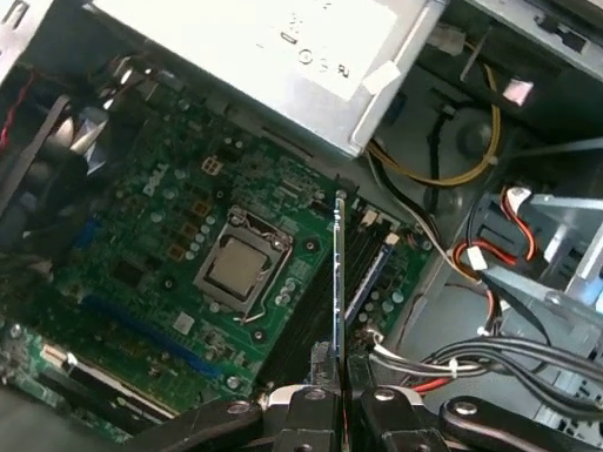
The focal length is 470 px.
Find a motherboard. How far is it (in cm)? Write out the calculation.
Pixel: (188, 298)
Edge pixels: (102, 431), (299, 158)
Size in the image = sqrt((299 - 102)**2 + (431 - 158)**2) = 337 px
Actual size ~ 24.4 cm
Depth = focal length * actual size / size in the image = 470 * 24.4 / 337 = 34.0 cm
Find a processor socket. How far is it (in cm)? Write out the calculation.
Pixel: (250, 250)
Edge pixels: (220, 302), (265, 223)
Size in the image = sqrt((265 - 220)**2 + (302 - 223)**2) = 91 px
Actual size ~ 6.5 cm
Depth = focal length * actual size / size in the image = 470 * 6.5 / 91 = 33.6 cm
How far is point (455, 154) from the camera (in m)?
0.35
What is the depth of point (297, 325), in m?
0.33
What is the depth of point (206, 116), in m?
0.34
